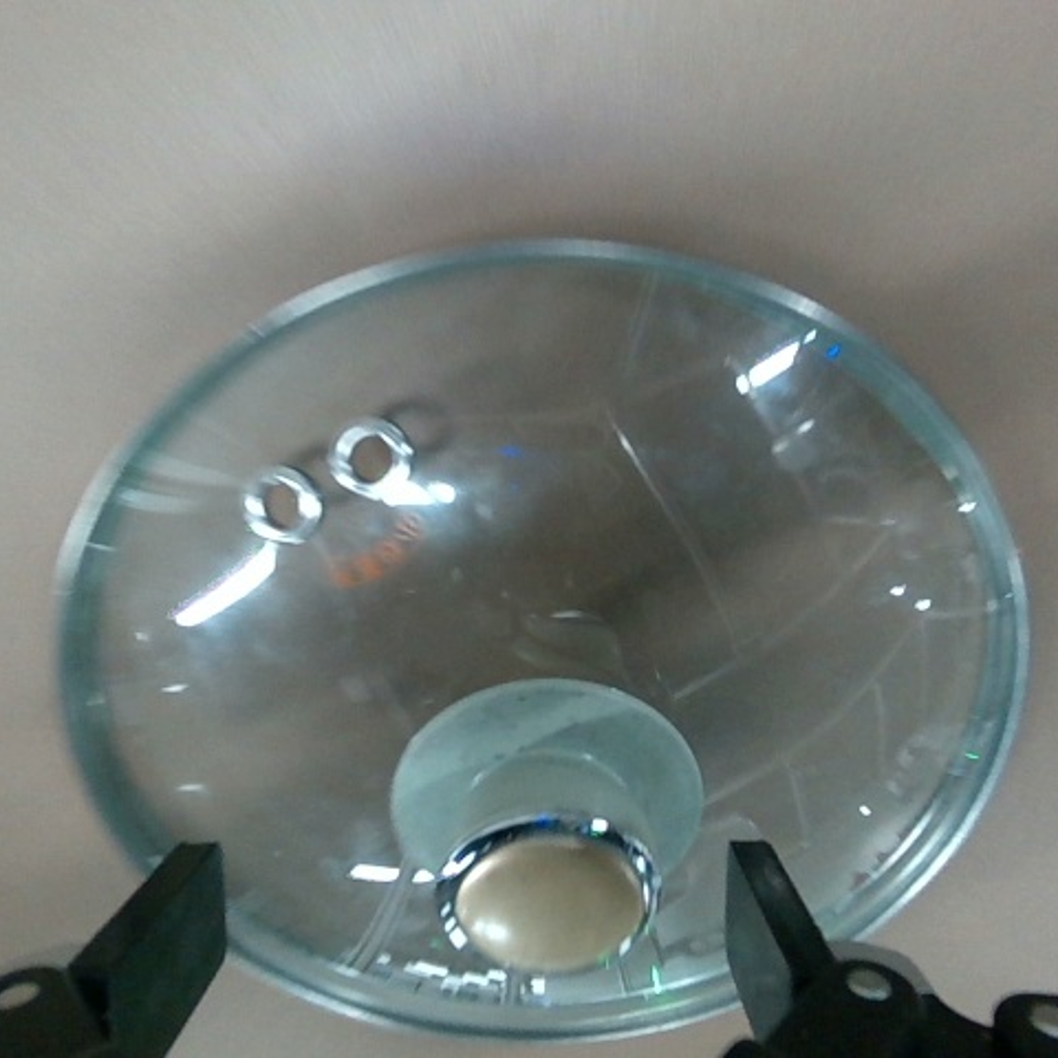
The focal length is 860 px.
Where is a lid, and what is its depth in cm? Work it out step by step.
Pixel: (605, 483)
Endpoints: (62, 639), (1026, 639)
Size in the image = 1026 - 62 = 964 px
Physical size ≈ 23.2 cm
Distance = focal length · physical size / size in the image = 860 · 23.2 / 964 = 20.7 cm
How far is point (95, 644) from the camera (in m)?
0.202
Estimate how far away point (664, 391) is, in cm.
18.0
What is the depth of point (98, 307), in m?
0.170
